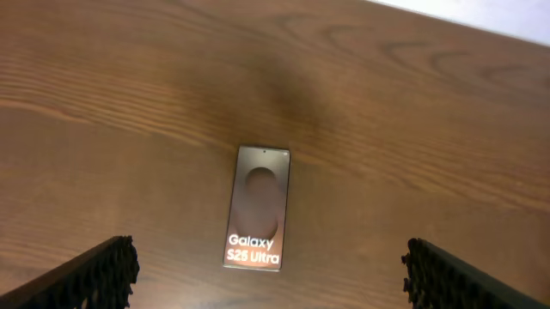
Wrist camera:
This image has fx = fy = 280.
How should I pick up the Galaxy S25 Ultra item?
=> Grip it gently across its narrow width by the long edges, without squeezing hard or scraping its face.
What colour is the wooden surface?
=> The wooden surface is brown.
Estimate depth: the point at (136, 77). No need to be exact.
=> 41 cm
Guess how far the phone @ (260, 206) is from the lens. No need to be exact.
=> 38 cm
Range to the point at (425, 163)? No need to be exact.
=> 44 cm
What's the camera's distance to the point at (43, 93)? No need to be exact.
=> 39 cm
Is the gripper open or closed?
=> The gripper is open, with its two jaws wide apart.
